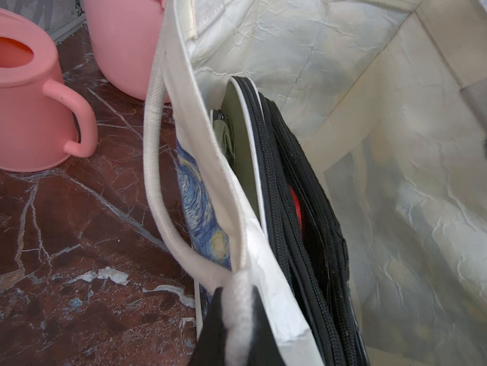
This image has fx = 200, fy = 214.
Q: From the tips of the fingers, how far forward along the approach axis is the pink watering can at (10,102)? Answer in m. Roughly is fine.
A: 0.12 metres
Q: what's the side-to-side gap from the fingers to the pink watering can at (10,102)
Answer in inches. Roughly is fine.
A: left by 8 inches
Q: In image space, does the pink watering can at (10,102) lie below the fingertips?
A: no
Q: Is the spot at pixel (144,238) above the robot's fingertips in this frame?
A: yes
